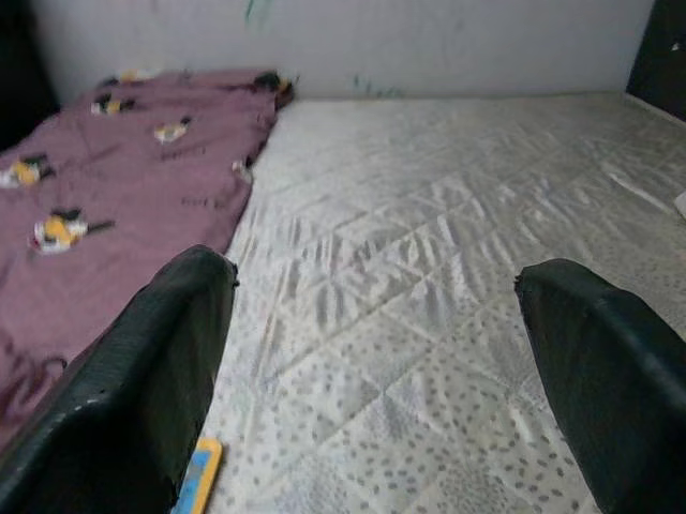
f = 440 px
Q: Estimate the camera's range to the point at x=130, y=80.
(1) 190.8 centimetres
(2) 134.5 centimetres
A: 2
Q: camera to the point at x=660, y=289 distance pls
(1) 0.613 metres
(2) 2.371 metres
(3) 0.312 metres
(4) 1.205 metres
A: 1
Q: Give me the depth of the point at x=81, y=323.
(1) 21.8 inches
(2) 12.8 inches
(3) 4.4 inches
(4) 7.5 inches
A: 1
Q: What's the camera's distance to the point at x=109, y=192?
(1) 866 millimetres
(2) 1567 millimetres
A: 1
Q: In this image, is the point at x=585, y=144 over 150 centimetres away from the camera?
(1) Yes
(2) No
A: 2
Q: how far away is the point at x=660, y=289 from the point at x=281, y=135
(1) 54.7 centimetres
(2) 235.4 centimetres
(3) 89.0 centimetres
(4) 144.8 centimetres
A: 3
